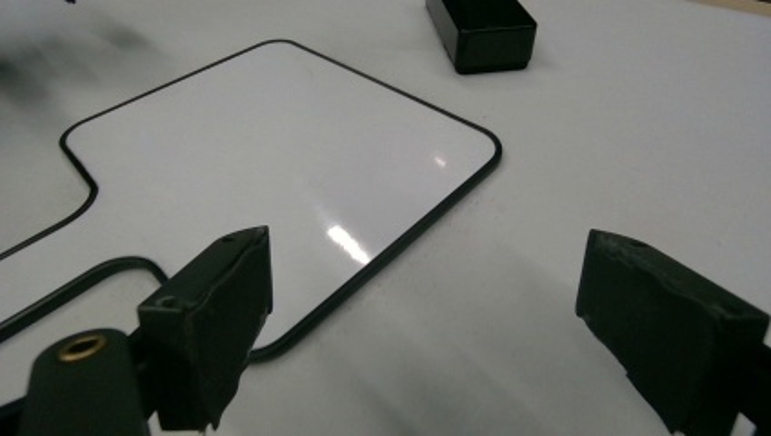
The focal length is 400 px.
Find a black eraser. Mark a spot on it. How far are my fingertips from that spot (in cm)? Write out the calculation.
Where the fingertips would meet: at (416, 240), depth ~ 11.2 cm
Black eraser: at (486, 28), depth ~ 23.4 cm
Ahead = object depth - fingertip depth = 23.4 - 11.2 = 12.2 cm
Right of the fingertips ~ 5.2 cm
Down from the fingertips ~ -11.9 cm
Distance = sqrt(ahead**2 + right**2 + down**2) = sqrt(12.2**2 + 5.2**2 + (-11.9)**2) = 17.8 cm
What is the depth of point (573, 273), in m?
0.148
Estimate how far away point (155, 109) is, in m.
0.239
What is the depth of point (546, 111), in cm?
21.6
